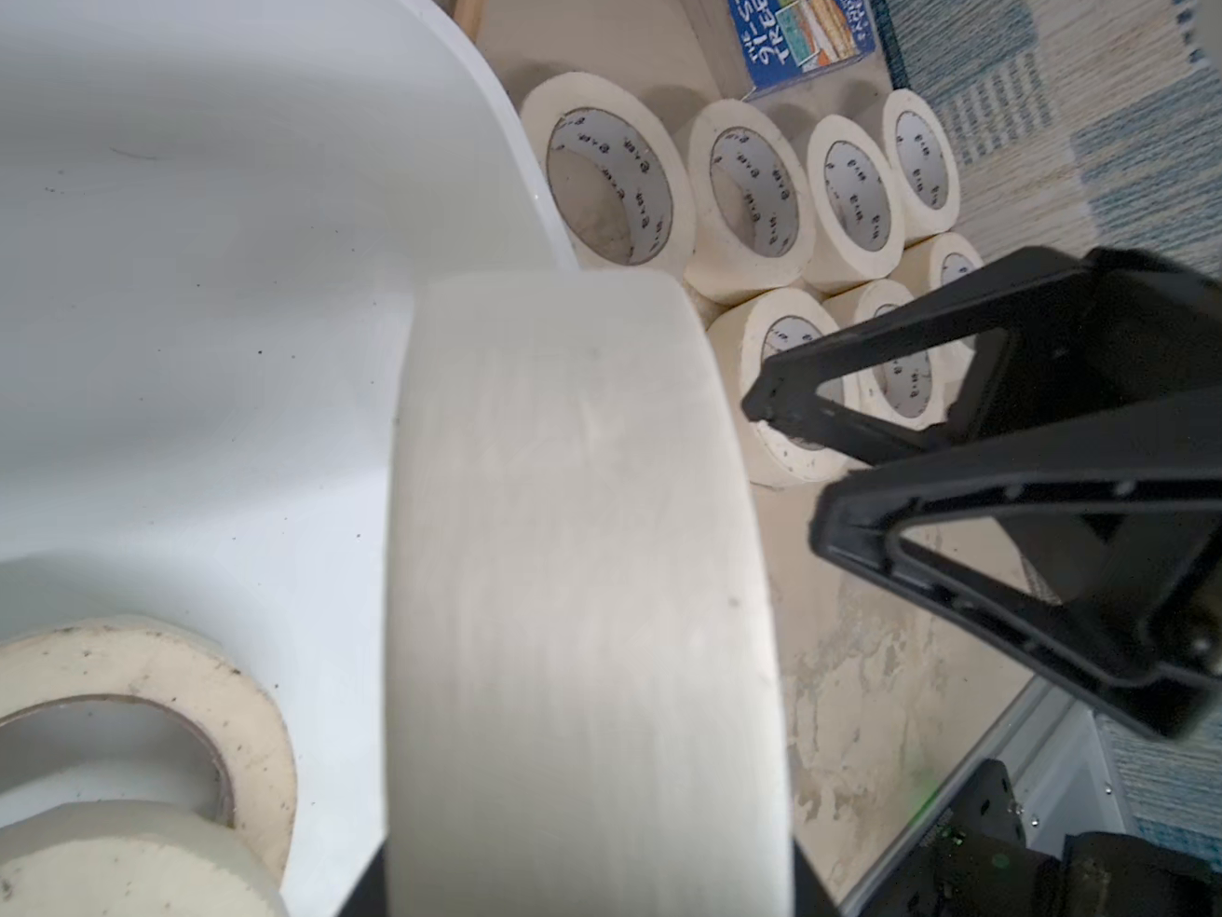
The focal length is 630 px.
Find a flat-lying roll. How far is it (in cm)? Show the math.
Pixel: (856, 185)
Edge pixels: (849, 120), (855, 285)
Apparent size = √((855 − 849)² + (285 − 120)²) = 165 px
Actual size ≈ 11.7 cm
Distance from the camera = focal length × actual size ÷ apparent size = 630 × 11.7 ÷ 165 = 44.7 cm
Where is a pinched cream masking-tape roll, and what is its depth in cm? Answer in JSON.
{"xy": [781, 321], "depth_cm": 38.3}
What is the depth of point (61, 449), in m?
0.208
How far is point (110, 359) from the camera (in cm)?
21.9
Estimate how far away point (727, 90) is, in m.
0.441
